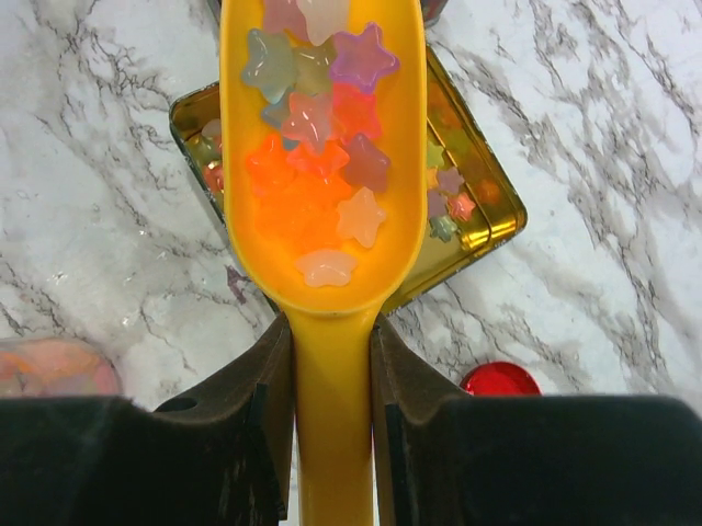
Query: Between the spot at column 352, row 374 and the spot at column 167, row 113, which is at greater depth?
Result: spot at column 167, row 113
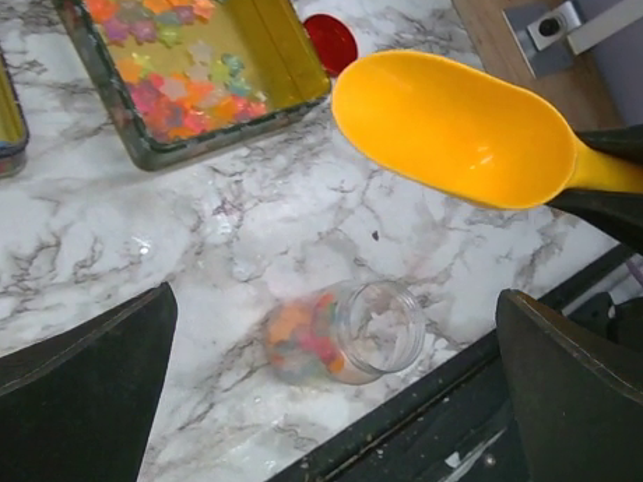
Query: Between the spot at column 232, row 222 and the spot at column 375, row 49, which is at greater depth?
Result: spot at column 375, row 49
